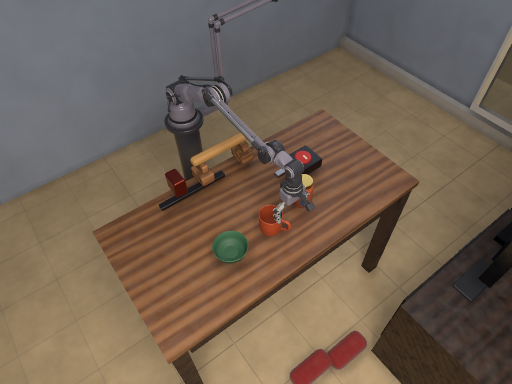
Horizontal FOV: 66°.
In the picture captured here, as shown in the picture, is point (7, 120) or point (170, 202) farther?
point (7, 120)

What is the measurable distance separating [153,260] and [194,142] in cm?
58.3

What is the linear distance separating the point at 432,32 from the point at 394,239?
1.660 m

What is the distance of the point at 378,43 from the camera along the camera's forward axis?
133.84 inches

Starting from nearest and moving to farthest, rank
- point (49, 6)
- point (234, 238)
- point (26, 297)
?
1. point (234, 238)
2. point (49, 6)
3. point (26, 297)

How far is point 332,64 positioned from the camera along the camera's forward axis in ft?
11.515

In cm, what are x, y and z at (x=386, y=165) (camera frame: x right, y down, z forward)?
(56.8, -11.5, 171.4)

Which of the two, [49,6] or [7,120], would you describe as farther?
[7,120]

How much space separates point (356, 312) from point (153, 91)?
6.377 ft

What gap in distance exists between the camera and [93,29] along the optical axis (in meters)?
2.234

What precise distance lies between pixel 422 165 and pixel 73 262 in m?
2.339

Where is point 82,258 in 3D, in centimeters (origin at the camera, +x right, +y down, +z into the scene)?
(-102.0, 39.1, 231.5)

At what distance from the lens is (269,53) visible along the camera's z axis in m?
3.198

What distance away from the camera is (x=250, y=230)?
151.4cm

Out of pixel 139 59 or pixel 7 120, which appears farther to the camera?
pixel 139 59

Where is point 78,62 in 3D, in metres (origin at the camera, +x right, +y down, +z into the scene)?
(-1.036, -0.756, 2.300)

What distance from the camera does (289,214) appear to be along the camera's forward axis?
5.113ft

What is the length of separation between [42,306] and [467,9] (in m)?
3.219

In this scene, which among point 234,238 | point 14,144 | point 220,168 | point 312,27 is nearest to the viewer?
point 234,238

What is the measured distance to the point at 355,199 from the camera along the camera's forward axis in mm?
1600

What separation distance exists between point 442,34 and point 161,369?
9.479 feet

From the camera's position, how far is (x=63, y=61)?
2.245 m

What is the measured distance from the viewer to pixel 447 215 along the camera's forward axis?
2.466 meters
